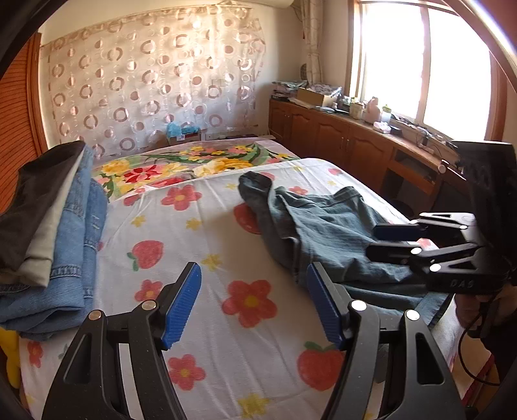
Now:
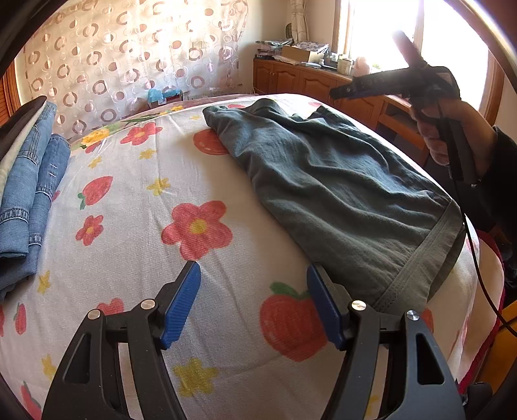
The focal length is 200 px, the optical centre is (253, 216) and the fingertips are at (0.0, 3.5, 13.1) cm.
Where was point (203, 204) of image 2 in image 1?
[252, 282]
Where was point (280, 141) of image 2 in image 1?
[312, 226]
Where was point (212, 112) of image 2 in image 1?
[247, 185]
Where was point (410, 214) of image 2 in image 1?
[409, 287]
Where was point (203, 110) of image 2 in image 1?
[238, 179]
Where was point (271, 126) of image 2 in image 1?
[302, 207]
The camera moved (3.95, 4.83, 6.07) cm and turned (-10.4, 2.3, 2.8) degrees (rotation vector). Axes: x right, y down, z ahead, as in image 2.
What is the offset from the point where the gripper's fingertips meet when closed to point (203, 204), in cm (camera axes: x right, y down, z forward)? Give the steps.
In image 1: (252, 282)
Lens distortion: small
Corrected for the turn = (252, 282) rotated by (10.4, -2.3, -2.8) degrees = (246, 244)
Parallax in x = 246 - 203 = 43 px
Pixels from centre = 246 - 253 = -7 px
Depth = (focal length × move right - pixels from centre × move ahead) / parallax = (200 × 3.95 - (-7) × 6.07) / 43 = (790 - (-42.49)) / 43 = 832.49 / 43 = 19.4 cm
Right of the camera ≈ -5.0 cm
Down from the camera ≈ -1.3 cm
From the fingertips = (right, down, depth) - fingertips = (-5.0, -1.3, 19.4) - (0.0, 3.5, 13.1) = (-5.0, -4.8, 6.3) cm
Would the fingertips close on that exact spot? no
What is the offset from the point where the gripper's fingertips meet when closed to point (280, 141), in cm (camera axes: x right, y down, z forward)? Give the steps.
In image 1: (312, 226)
Lens distortion: too large to triangulate
Estimated depth ≈ 21.3 cm
Right of the camera ≈ 3.0 cm
Down from the camera ≈ -8.5 cm
From the fingertips = (right, down, depth) - fingertips = (3.0, -8.5, 21.3) - (0.0, 3.5, 13.1) = (3.0, -12.0, 8.2) cm
Would the fingertips close on that exact spot? no
